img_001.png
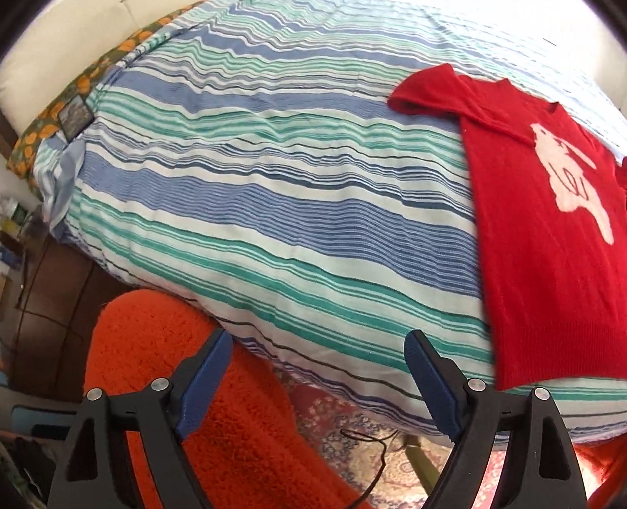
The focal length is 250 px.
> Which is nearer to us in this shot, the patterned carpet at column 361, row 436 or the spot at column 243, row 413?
the spot at column 243, row 413
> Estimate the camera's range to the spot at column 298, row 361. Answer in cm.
15 centimetres
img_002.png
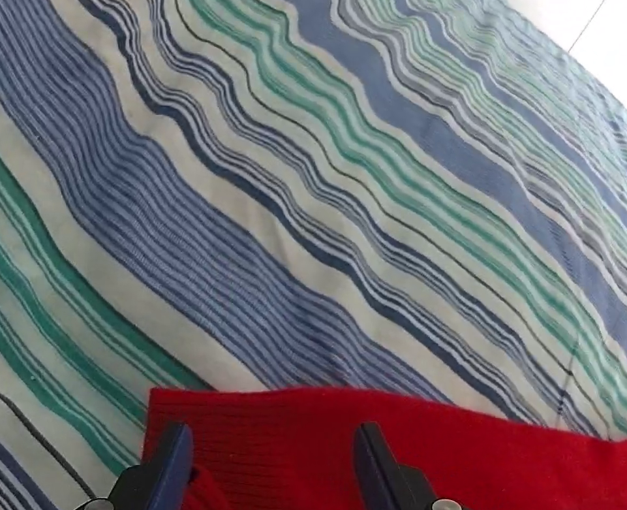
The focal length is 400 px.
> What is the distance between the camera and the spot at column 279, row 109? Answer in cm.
21 centimetres
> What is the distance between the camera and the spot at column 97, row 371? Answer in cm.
12 centimetres
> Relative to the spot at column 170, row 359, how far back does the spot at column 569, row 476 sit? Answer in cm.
3 centimetres
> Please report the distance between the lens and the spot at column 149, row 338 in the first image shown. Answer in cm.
14 centimetres
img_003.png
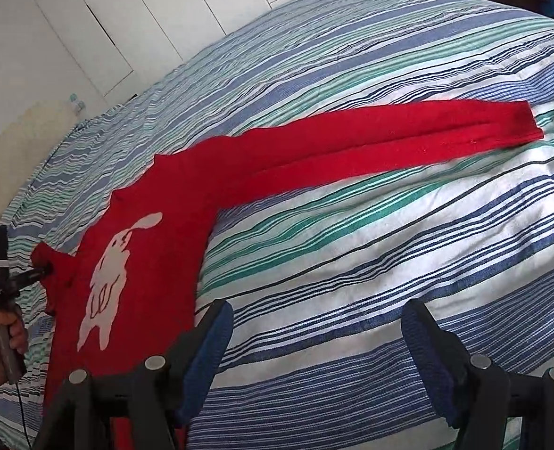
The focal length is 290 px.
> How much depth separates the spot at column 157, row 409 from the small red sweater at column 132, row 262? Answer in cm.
28 centimetres
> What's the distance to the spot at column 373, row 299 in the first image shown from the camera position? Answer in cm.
15 centimetres
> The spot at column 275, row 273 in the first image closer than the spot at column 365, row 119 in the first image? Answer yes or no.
yes
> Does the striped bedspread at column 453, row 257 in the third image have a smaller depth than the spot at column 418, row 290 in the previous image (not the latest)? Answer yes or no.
yes
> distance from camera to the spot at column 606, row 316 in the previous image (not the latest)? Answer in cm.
26 centimetres
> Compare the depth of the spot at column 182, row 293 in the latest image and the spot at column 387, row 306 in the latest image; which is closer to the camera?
the spot at column 387, row 306 in the latest image
